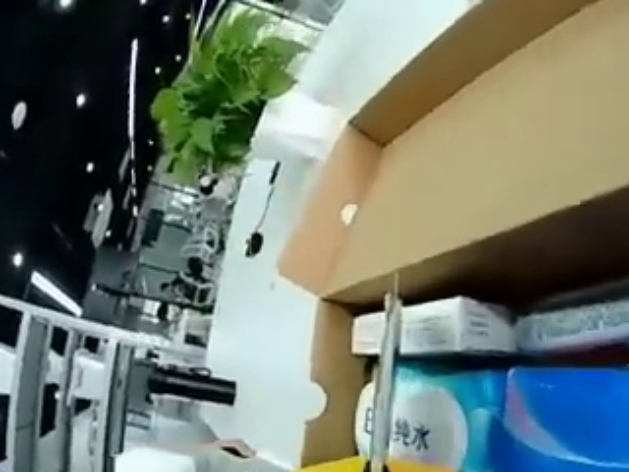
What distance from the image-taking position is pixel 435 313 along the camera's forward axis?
208 millimetres

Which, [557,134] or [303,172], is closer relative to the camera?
[557,134]

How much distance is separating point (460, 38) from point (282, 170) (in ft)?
2.847

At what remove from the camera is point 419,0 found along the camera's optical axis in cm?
54.2

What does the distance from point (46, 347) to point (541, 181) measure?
2549mm

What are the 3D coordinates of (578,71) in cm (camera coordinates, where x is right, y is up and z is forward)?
(11.7, 7.9, 15.1)

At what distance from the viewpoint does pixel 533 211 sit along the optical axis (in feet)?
0.434

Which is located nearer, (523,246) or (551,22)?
(523,246)

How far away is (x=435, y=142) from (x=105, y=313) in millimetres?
2488

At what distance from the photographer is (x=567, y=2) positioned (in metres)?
0.178

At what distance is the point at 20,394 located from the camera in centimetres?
163.8

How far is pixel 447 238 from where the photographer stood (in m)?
0.179

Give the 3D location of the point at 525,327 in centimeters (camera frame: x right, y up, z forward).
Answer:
(10.7, -4.5, 18.7)

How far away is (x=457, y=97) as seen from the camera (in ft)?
0.899

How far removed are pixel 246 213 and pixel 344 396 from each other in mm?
1227

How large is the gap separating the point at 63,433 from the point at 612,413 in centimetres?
310.6

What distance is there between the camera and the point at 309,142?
0.790m

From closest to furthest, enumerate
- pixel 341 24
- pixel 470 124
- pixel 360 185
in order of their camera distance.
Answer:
pixel 470 124, pixel 360 185, pixel 341 24

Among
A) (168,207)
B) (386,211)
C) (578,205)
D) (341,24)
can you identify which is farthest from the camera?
(168,207)

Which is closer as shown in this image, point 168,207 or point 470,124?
point 470,124

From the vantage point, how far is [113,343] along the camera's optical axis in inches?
74.29

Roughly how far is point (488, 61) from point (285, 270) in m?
0.207

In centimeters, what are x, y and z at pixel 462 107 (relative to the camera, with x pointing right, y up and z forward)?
(9.6, 8.7, 25.2)
